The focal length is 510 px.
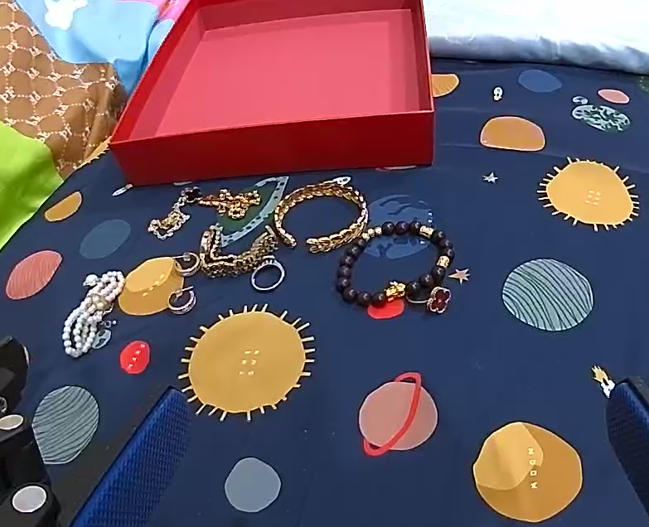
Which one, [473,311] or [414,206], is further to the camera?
[414,206]

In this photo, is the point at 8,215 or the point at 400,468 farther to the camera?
the point at 8,215

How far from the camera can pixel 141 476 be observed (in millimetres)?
92

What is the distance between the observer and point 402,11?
48.1 cm

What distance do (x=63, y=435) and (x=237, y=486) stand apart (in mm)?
102

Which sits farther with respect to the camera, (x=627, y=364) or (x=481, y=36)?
(x=481, y=36)

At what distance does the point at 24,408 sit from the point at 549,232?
324mm

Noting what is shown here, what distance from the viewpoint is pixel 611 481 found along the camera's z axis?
17.7 centimetres

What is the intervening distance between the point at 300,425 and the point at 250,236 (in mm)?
138

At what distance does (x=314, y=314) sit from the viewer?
0.894 ft

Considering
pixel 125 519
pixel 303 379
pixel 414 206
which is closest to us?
pixel 125 519

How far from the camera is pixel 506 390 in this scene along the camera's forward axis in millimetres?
221

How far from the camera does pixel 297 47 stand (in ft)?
1.531

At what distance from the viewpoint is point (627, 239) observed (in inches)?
10.69

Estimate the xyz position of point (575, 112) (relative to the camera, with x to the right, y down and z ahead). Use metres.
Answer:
(0.209, -0.128, 0.383)

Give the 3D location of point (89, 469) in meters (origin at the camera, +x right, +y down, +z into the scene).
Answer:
(-0.044, 0.037, 0.081)

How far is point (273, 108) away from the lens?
0.417m

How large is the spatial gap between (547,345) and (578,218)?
102 millimetres

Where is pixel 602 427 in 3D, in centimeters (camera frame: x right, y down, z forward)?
(12.1, 7.5, 19.5)

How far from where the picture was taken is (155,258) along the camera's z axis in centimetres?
32.2

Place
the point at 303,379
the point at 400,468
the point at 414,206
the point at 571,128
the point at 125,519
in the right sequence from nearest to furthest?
the point at 125,519 < the point at 400,468 < the point at 303,379 < the point at 414,206 < the point at 571,128

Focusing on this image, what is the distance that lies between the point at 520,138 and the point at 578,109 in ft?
0.271

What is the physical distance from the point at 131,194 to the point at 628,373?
0.361 meters
